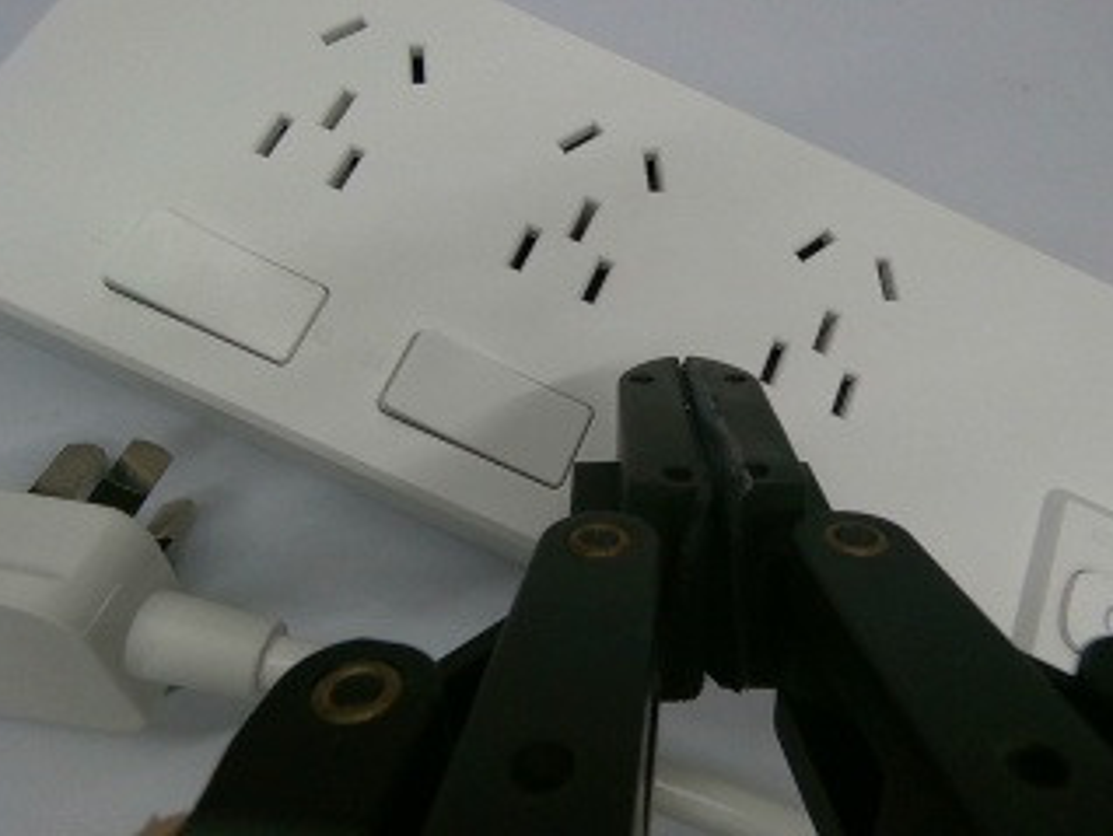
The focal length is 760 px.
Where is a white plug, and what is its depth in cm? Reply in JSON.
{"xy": [50, 631], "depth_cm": 8.8}
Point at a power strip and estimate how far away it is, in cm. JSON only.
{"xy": [358, 215], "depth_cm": 11.9}
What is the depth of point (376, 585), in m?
0.128
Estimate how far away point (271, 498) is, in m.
0.129
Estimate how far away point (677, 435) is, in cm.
8.7
